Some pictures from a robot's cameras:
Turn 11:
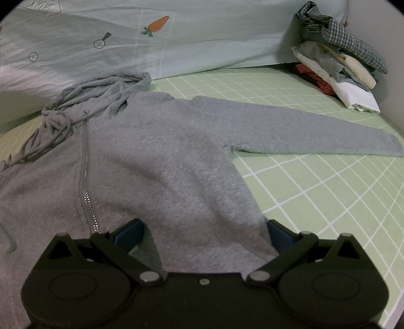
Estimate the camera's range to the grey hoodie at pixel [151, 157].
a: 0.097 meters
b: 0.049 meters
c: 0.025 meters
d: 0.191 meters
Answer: d: 0.191 meters
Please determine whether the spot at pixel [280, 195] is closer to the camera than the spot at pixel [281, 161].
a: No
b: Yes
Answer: b: Yes
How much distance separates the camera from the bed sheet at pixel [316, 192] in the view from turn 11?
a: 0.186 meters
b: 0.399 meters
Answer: a: 0.186 meters
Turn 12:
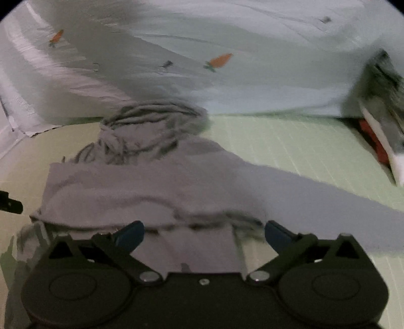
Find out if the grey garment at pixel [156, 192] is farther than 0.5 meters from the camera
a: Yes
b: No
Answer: b: No
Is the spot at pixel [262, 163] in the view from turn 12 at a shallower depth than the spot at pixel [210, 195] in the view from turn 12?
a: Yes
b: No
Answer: b: No
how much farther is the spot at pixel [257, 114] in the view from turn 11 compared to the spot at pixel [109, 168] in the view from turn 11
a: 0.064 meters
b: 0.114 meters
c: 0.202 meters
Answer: b: 0.114 meters
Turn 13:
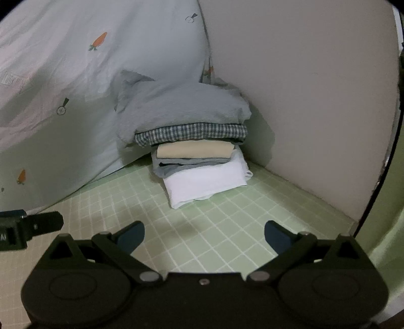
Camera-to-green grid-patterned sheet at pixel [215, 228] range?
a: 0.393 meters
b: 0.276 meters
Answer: a: 0.393 meters
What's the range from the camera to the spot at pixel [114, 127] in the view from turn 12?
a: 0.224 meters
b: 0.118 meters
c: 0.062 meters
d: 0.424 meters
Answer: d: 0.424 meters
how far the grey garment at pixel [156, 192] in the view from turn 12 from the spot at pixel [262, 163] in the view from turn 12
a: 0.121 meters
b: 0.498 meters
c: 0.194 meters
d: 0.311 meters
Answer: c: 0.194 meters
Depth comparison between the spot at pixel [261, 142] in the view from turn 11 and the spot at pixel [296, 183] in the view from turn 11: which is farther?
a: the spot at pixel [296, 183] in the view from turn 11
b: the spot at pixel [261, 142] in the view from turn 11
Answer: b: the spot at pixel [261, 142] in the view from turn 11
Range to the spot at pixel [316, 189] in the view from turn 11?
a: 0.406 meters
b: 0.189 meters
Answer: b: 0.189 meters
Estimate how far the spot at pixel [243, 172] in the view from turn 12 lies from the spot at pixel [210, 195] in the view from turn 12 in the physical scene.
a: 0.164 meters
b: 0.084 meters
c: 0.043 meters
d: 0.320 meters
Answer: b: 0.084 meters
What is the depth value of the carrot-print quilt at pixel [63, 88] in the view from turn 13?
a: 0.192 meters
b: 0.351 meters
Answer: b: 0.351 meters
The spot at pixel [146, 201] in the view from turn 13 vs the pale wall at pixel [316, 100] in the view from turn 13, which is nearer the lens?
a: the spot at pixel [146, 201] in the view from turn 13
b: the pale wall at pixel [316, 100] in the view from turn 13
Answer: b: the pale wall at pixel [316, 100] in the view from turn 13
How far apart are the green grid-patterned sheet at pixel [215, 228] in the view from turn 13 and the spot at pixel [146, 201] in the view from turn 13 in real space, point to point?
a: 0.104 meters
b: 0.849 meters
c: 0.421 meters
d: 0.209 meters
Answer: d: 0.209 meters
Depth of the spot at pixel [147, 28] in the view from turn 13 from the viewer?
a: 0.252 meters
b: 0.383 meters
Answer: b: 0.383 meters
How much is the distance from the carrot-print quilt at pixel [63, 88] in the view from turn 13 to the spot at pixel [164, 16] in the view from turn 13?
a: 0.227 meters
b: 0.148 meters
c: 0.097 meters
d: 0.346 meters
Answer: d: 0.346 meters
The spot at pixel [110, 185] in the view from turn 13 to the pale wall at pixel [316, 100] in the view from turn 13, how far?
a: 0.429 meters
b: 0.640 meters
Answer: b: 0.640 meters
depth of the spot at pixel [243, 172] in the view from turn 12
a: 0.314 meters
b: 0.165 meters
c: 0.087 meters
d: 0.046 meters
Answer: a: 0.314 meters
